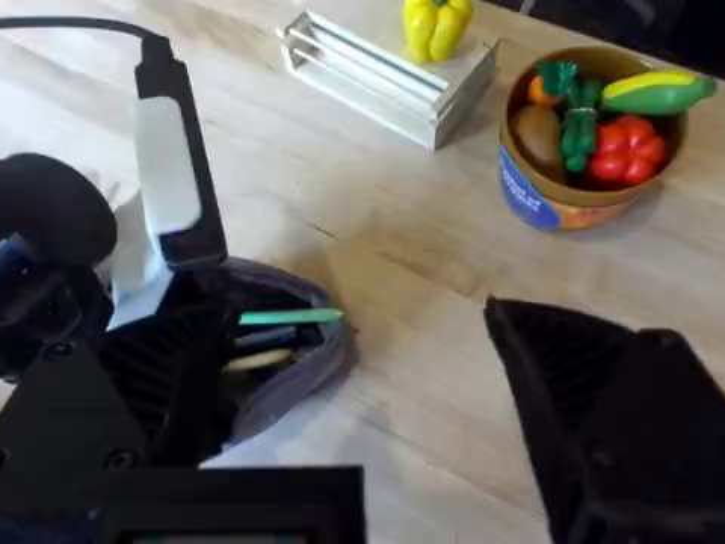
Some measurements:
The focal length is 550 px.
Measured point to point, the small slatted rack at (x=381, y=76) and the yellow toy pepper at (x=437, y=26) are 9 cm apart.
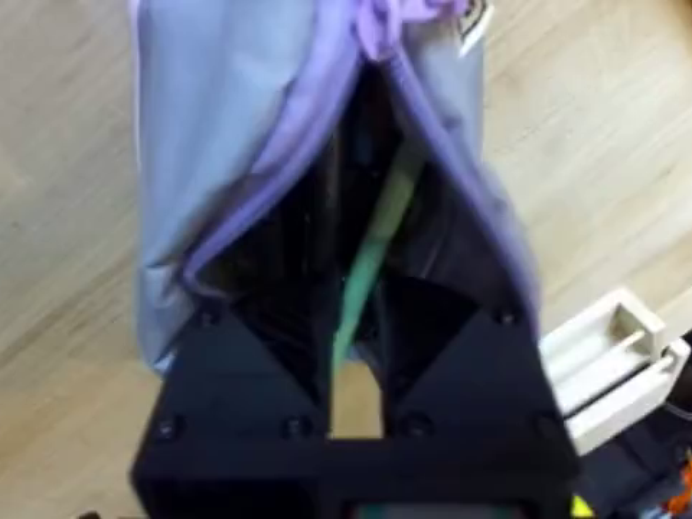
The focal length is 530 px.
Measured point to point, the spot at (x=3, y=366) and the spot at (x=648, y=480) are 121 cm apart.
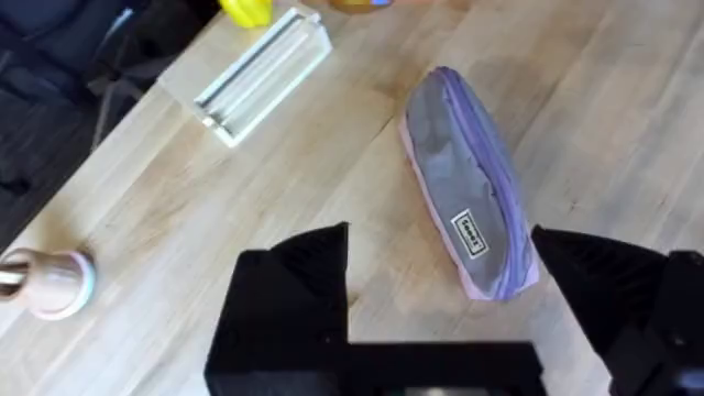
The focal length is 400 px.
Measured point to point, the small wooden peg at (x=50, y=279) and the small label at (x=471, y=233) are 43 cm apart.
